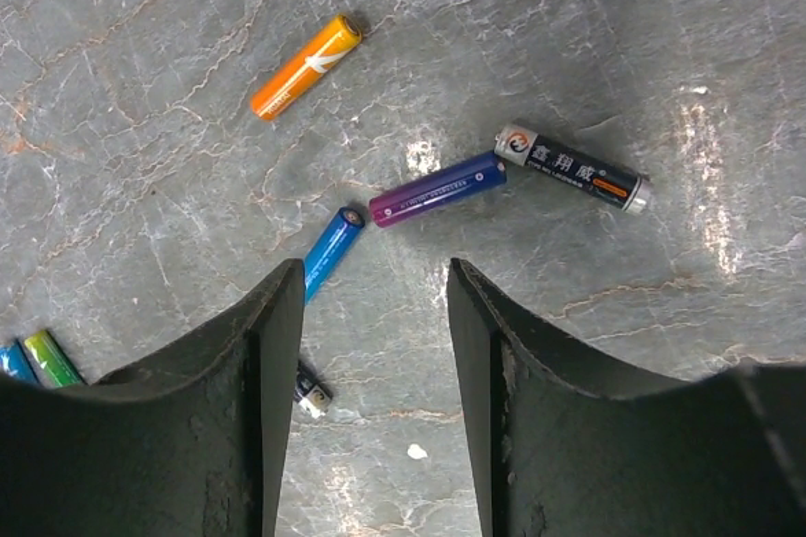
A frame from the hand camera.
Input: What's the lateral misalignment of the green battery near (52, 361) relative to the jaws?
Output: 15.7 centimetres to the left
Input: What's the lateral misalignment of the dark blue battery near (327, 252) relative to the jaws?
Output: 1.6 centimetres to the left
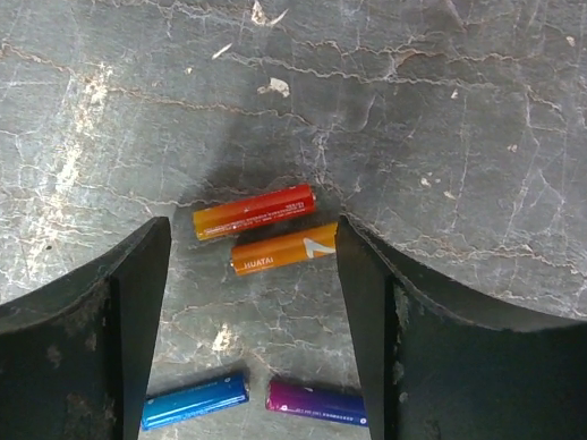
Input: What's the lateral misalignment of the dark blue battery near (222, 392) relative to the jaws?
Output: 1.1 centimetres to the left
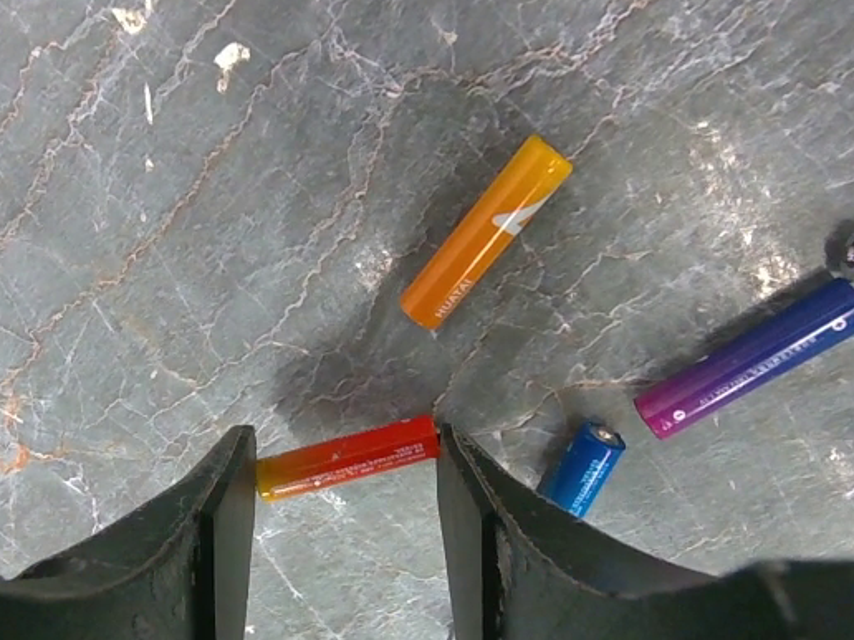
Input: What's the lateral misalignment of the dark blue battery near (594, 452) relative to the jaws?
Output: 5.2 centimetres to the right
